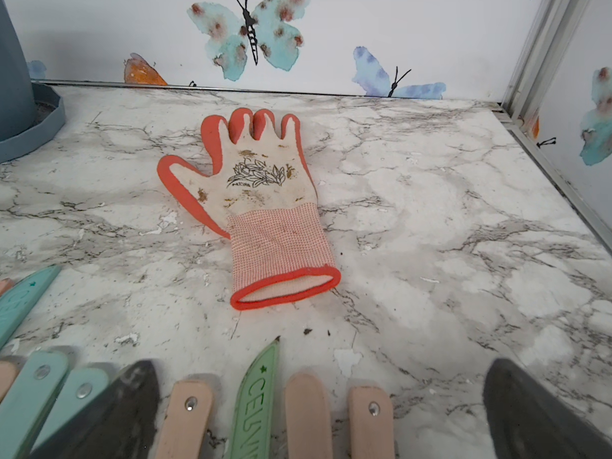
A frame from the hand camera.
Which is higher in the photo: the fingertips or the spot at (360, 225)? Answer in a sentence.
The spot at (360, 225) is higher in the photo.
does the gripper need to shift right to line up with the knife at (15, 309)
no
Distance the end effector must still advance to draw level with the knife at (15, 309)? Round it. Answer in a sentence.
The forward distance from the fingertips along the approach axis to the knife at (15, 309) is 0.08 m.
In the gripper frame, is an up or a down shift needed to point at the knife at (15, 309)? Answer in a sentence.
In gripper coordinates, pointing straight at the knife at (15, 309) requires the gripper to move down.
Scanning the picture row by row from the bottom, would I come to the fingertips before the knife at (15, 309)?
Yes.
